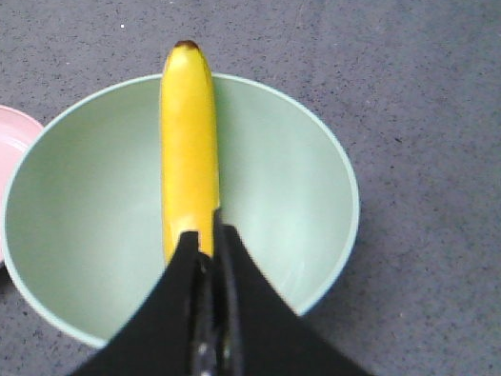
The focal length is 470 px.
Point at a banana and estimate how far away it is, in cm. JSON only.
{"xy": [188, 118], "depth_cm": 30.1}
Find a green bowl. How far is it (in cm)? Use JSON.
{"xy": [82, 223], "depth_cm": 32.0}
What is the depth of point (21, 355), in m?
0.30
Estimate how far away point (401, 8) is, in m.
0.56
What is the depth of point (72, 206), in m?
0.32
